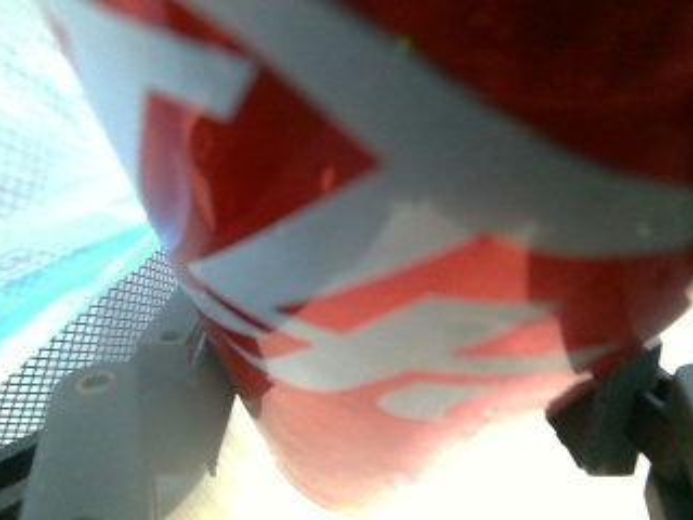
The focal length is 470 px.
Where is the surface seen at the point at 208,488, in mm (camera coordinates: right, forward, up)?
(-81, 273, -135)

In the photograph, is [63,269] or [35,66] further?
[63,269]

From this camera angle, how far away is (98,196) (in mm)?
129

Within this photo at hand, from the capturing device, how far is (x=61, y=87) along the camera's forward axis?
0.111 m

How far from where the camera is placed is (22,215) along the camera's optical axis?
11.5 cm

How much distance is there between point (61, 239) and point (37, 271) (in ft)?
0.035

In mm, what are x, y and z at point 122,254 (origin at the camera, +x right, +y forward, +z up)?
(-67, 138, 2)

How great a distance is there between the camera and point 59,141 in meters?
0.115

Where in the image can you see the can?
(438, 250)

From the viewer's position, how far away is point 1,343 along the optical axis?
120 mm

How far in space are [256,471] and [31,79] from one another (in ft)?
0.802

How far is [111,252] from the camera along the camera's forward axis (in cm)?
13.7

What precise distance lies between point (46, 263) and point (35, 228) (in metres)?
0.011

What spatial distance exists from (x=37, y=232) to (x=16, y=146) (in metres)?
0.024

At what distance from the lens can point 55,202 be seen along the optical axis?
0.394 ft

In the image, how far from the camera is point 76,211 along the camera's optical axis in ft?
0.411
